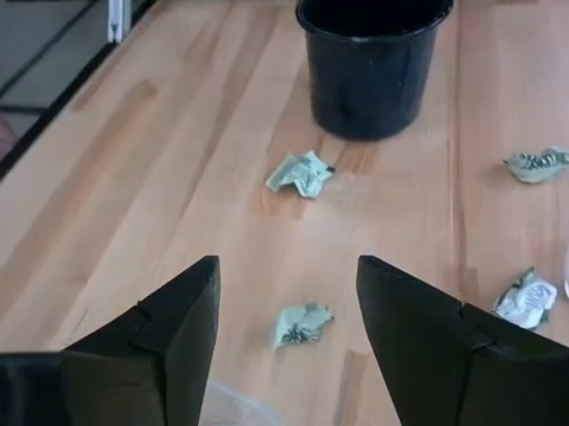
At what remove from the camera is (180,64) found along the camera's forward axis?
0.403m

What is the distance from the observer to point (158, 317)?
7.0cm

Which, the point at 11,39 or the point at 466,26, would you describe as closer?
the point at 466,26

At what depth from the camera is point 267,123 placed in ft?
1.087

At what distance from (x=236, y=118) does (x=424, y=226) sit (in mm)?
182

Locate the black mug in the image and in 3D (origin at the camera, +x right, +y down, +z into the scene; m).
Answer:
[370, 59], at (0.054, -0.096, 0.246)

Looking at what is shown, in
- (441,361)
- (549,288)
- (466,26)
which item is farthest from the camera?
(466,26)

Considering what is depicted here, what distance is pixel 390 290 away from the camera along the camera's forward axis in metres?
0.085

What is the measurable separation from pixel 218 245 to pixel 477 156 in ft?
0.635

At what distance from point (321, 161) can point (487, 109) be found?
0.140 meters

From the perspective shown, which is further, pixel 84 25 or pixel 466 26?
pixel 84 25

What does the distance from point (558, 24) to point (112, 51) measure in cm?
45.6

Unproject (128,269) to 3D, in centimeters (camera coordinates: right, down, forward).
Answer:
(-10.8, 3.9, 26.2)

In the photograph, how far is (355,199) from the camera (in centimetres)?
27.4

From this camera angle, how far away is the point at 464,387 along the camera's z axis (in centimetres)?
6.3

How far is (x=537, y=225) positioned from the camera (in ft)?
0.809

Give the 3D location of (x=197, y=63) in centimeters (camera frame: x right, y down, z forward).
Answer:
(-9.2, -15.7, 40.0)

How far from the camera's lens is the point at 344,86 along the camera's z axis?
0.270m
